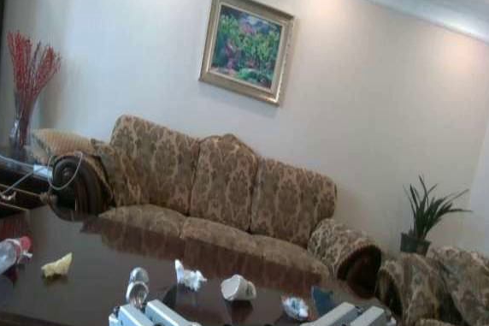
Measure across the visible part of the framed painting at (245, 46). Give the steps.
True size ≈ 78.7 cm
Opposite edges: (206, 40), (287, 54)
Apparent size = √((287 - 206)² + (54 - 40)²) = 82 px
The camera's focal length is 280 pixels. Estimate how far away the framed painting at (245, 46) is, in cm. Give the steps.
Depth = focal length · true size / apparent size = 280 · 78.7 / 82 = 268.7 cm
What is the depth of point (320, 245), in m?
2.261
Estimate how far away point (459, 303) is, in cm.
156.4
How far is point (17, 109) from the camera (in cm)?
239.3
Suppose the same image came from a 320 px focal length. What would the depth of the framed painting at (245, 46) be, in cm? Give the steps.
Depth = focal length · true size / apparent size = 320 · 78.7 / 82 = 307.1 cm
